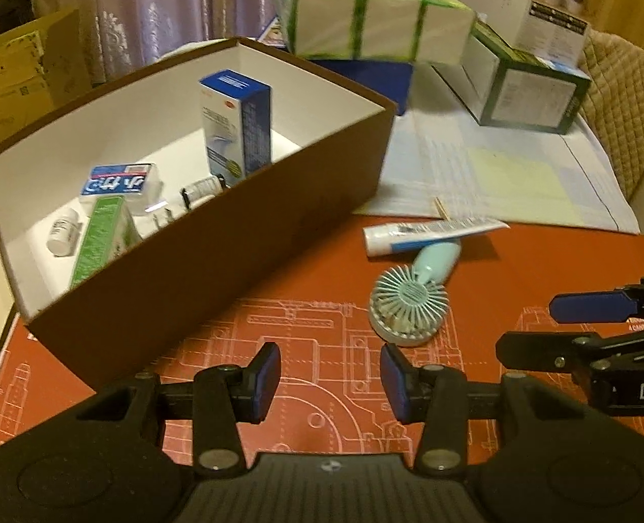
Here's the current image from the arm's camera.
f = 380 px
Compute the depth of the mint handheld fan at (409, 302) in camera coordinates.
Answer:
Around 292 millimeters.
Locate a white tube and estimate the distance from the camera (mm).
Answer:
(429, 236), 340 millimeters
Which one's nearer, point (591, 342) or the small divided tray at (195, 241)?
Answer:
Not in view.
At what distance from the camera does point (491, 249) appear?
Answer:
Around 383 millimeters.
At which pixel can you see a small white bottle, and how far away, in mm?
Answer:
(63, 233), 317 millimeters
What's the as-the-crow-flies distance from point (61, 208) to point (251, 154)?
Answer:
Around 241 millimeters.
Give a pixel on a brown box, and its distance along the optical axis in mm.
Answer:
(259, 261), 313 millimeters
